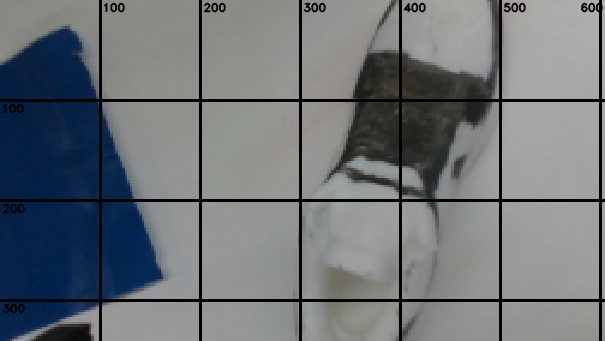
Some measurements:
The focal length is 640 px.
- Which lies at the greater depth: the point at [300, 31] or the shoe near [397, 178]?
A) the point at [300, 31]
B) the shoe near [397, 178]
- A
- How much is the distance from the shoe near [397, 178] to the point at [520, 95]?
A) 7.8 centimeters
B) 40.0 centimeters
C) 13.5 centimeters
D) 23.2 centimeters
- A
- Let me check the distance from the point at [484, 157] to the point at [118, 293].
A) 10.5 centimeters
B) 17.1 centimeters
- B
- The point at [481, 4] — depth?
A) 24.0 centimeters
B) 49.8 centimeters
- A
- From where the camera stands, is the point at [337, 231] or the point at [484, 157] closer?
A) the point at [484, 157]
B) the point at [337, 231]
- B
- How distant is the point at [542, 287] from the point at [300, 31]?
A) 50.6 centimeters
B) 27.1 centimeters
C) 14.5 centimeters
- C
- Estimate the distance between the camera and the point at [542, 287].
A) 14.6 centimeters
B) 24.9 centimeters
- B
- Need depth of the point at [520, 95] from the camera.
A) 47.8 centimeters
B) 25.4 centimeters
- B
